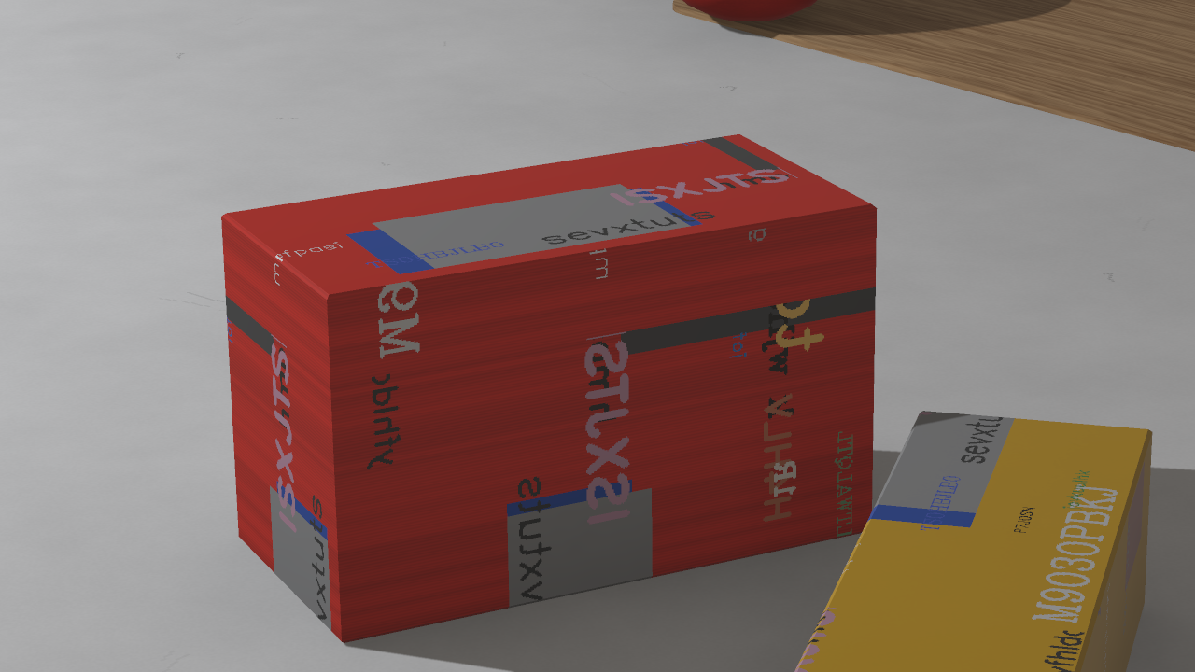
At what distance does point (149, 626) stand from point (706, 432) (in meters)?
0.12

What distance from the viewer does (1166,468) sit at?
0.75 metres

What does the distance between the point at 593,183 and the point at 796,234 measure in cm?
4.9

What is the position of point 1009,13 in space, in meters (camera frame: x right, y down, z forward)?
(0.140, -0.109, 1.129)

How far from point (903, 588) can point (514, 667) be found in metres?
0.10

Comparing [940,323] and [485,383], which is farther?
[940,323]

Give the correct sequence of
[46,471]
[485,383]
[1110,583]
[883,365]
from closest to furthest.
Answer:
1. [1110,583]
2. [485,383]
3. [46,471]
4. [883,365]

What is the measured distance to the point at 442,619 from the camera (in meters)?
0.68

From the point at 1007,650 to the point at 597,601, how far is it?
0.445ft

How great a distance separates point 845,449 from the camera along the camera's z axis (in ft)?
2.33

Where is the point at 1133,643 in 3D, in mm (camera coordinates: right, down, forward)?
(107, 62, 666)

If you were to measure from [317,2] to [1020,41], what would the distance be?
0.25m

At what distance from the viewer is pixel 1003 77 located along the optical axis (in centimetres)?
105.3

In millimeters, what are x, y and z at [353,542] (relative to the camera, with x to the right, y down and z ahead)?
(-49, 41, 664)

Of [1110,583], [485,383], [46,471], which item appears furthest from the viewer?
[46,471]

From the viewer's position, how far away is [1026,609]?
1.929 feet

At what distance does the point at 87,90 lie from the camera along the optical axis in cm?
106.2

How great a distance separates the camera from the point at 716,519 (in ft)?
2.30

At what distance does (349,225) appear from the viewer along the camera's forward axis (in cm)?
68.6

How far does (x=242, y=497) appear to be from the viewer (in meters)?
0.71

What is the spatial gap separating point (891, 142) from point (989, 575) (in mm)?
407

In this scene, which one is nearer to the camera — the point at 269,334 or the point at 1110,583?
the point at 1110,583
